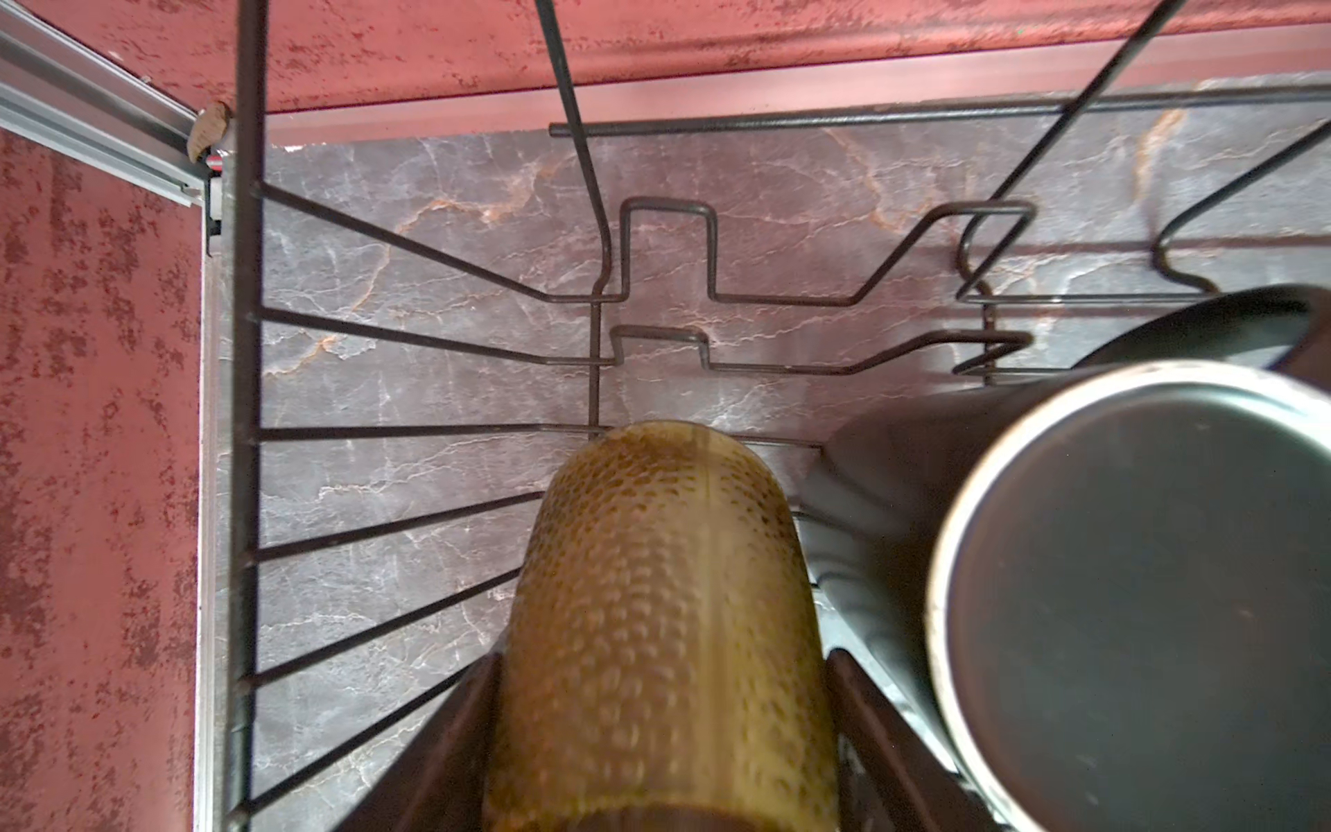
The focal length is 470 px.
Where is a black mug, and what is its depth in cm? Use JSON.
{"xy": [1069, 539], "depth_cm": 7.6}
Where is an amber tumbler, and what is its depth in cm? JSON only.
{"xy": [663, 723], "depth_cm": 6.3}
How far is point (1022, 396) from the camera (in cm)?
8.1
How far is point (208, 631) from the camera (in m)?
0.28
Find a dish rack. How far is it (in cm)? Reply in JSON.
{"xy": [1185, 287], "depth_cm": 18.5}
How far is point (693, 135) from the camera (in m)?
0.21
